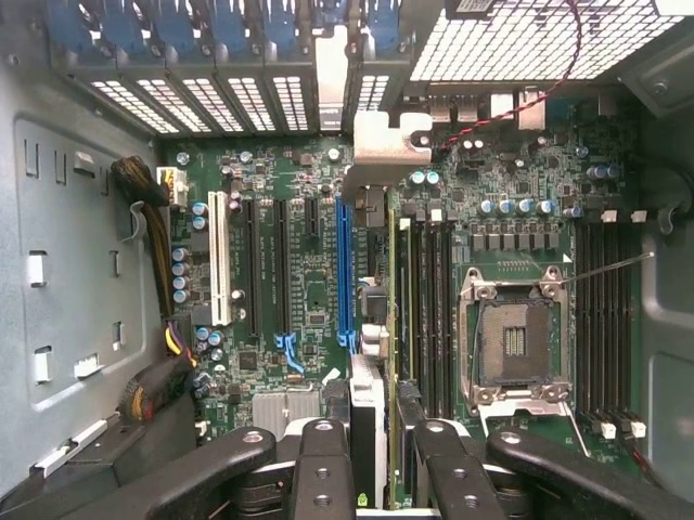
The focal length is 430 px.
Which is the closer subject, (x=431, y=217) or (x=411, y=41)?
(x=411, y=41)

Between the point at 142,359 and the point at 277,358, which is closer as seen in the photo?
the point at 142,359

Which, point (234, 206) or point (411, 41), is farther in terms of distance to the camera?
point (234, 206)

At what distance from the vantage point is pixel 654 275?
0.289 metres

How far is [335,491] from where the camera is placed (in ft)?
0.254

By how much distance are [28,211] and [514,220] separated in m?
0.270

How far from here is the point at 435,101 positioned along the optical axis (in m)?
0.271

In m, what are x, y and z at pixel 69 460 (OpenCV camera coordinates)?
(-0.114, 0.081, 0.175)

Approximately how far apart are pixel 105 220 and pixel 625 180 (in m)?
0.328

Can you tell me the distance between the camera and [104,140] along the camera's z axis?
0.714 ft

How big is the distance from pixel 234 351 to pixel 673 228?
0.978 ft

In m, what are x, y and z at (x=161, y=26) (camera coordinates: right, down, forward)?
(-0.071, -0.091, 0.161)

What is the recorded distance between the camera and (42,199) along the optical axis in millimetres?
170

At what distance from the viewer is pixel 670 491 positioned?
27.7 cm

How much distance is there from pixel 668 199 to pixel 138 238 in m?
0.332

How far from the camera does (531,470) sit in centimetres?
9.2

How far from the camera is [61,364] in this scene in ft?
0.584

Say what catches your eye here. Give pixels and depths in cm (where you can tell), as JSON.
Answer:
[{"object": "graphics card", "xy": [369, 412]}, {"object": "motherboard", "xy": [305, 294], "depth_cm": 28.7}]
